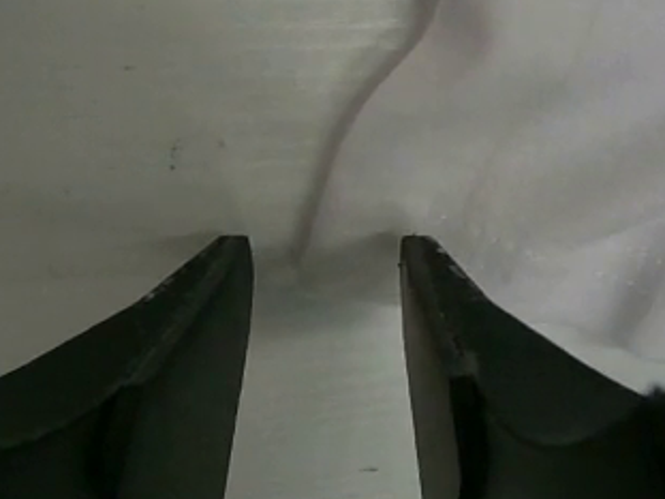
Prompt: Has the surface at (x=311, y=80) got more than 0.3 meters of space between it and the camera? Reply YES or NO.
Response: NO

Prompt: Which sits closer to the camera, the surface at (x=428, y=440) or the surface at (x=353, y=264), in this frame?
Response: surface at (x=428, y=440)

Prompt: What is the depth value of the surface at (x=591, y=71)? Measure in meters. Round it.
Response: 0.15

Prompt: How far does the camera sit from the surface at (x=328, y=176)? Measure in meters. Round it.
Response: 0.15

Prompt: If you measured straight from the surface at (x=353, y=264) to the surface at (x=311, y=80) with a ruler, what would you get? Measure in meters. Round it.
Response: 0.04

Prompt: 0.09 meters — is the surface at (x=473, y=125) closer than that to the camera? Reply YES or NO.
Response: NO

